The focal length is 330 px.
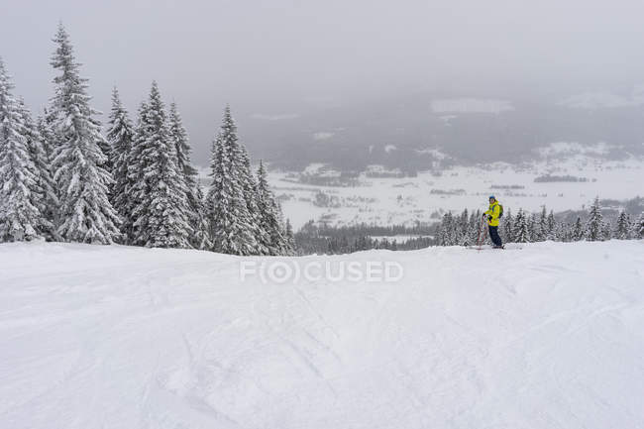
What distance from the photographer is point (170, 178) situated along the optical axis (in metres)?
22.7

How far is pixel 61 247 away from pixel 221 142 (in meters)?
15.9

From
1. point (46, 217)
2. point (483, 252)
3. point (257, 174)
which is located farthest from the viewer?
point (257, 174)

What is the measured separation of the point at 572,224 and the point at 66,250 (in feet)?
254

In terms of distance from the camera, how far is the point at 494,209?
11867 mm

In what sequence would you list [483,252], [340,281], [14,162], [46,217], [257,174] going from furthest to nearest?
1. [257,174]
2. [46,217]
3. [14,162]
4. [483,252]
5. [340,281]

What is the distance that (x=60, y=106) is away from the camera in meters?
19.6

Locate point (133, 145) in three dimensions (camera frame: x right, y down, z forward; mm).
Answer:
(-13495, -4959, 23422)

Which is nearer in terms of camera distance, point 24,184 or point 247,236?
point 24,184

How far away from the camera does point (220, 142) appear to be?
87.5 feet

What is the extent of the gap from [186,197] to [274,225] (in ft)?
36.2

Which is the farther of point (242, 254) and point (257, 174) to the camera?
point (257, 174)

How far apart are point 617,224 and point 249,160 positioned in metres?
49.5

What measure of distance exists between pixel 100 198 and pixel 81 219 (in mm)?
1596

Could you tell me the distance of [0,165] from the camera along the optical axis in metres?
19.2

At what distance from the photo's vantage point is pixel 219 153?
87.9 feet

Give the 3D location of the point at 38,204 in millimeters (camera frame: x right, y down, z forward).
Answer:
(-18481, -645, 21328)

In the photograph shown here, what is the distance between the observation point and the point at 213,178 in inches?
1064

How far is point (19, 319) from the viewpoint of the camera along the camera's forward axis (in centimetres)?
634

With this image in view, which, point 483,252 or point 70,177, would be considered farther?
point 70,177

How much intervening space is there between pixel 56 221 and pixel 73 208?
4.86 m

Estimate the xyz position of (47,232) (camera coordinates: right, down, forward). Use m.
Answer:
(-18.48, 1.20, 22.02)

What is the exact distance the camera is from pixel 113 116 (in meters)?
24.3
